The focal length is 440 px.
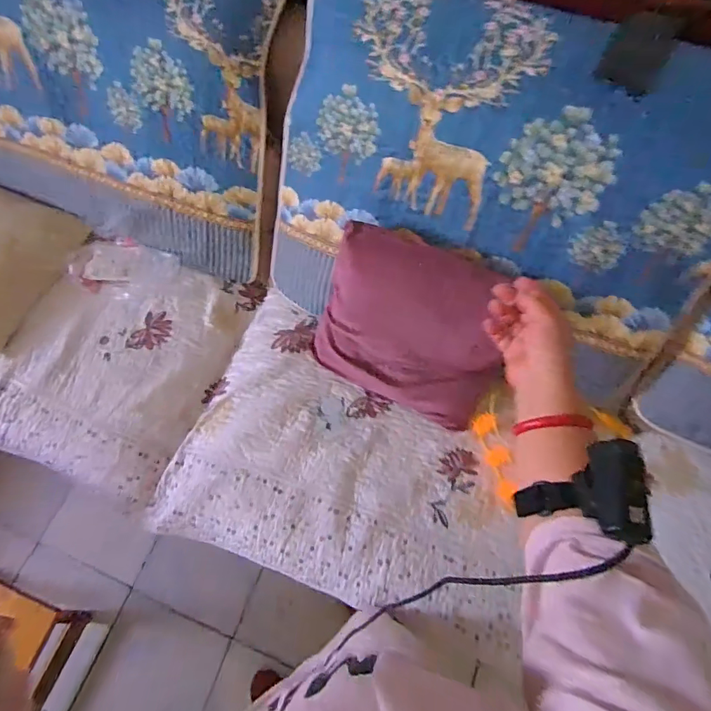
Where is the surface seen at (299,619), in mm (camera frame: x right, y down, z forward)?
(-143, 652, 1127)

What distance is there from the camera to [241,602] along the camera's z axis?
3.809ft

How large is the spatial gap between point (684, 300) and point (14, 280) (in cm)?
138.8

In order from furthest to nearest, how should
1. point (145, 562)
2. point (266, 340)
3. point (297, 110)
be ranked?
point (145, 562)
point (266, 340)
point (297, 110)

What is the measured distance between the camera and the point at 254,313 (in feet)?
3.60

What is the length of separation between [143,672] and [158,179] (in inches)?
46.19

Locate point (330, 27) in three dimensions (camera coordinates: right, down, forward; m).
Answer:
(-0.043, -0.553, 0.701)

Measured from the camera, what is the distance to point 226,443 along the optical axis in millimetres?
930

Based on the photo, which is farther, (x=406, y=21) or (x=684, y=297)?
(x=684, y=297)

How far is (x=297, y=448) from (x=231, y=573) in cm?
49.9

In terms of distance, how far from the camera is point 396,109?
71.9 centimetres

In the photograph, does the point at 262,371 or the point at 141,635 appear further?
the point at 141,635

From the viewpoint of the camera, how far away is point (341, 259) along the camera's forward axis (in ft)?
2.83

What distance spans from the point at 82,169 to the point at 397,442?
0.95 meters

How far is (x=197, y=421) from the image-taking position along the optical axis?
95.9cm

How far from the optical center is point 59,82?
874mm

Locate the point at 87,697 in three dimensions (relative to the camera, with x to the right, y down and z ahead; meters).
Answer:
(-0.629, 0.797, 1.051)

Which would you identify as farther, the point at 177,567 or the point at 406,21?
the point at 177,567

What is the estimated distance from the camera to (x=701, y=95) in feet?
2.21

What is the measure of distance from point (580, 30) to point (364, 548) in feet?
3.16

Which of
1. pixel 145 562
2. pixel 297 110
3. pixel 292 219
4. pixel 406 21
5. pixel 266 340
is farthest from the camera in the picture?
pixel 145 562

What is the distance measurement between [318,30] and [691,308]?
2.744 ft

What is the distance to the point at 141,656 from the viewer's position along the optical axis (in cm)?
110.3
